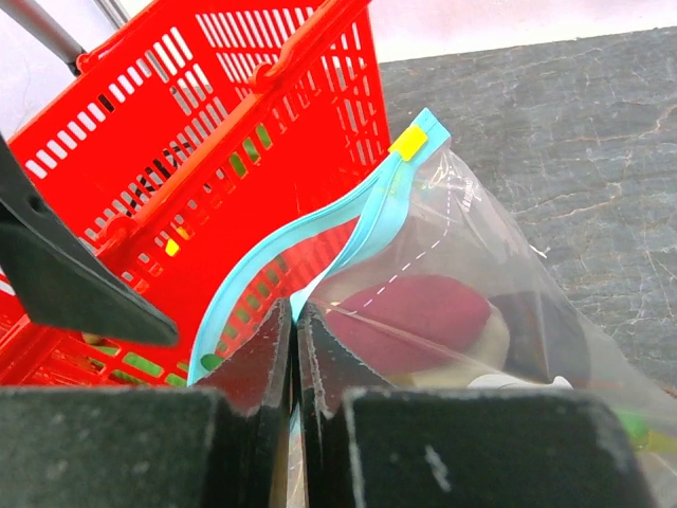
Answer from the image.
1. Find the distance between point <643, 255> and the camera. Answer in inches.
15.7 inches
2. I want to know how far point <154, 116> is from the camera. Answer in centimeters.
55.6 centimeters
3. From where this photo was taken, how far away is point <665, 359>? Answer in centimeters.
34.8 centimeters
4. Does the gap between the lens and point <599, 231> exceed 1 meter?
no
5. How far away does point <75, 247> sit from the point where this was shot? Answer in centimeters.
18.2 centimeters
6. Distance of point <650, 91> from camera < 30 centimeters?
no
